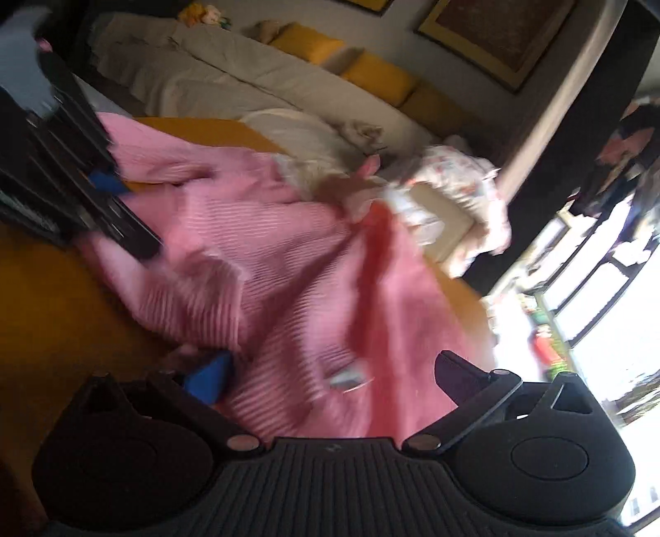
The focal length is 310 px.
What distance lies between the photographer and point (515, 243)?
125.5cm

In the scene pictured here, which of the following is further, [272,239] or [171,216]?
[272,239]

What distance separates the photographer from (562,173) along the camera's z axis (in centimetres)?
102.1

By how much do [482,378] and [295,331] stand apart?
0.103 metres

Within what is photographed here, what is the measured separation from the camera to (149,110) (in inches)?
42.55

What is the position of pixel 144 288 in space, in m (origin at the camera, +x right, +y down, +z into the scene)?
(-0.106, 0.005, 0.149)

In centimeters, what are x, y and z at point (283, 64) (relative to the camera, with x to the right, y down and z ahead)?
(-28.8, -124.7, 144.7)

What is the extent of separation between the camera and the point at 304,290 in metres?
0.206

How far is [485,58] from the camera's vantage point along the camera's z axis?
120.8 cm

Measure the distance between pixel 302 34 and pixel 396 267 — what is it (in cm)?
192.1

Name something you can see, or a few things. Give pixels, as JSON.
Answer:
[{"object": "small grey label", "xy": [349, 378]}, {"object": "beige sofa", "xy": [248, 83]}]

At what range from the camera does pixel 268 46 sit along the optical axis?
146.0 centimetres

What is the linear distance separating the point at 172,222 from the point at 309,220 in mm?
143

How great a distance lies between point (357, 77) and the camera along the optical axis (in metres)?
1.425

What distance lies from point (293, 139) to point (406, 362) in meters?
0.977

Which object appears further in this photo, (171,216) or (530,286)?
(530,286)

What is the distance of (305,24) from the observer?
4.807 feet

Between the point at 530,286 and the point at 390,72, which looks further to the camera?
the point at 530,286
